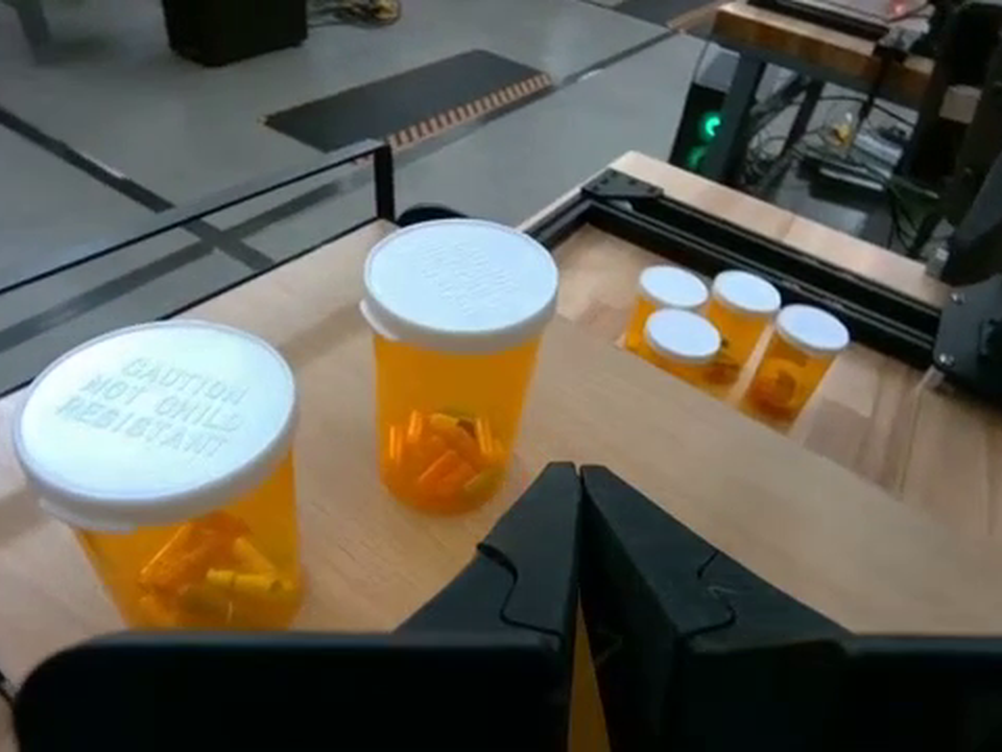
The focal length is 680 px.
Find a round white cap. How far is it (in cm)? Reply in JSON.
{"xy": [681, 335], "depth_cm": 37.4}
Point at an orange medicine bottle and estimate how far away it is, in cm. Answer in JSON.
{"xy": [157, 416], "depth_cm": 10.5}
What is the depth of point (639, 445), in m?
0.203
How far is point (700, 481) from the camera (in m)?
0.196
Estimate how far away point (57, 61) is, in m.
2.447
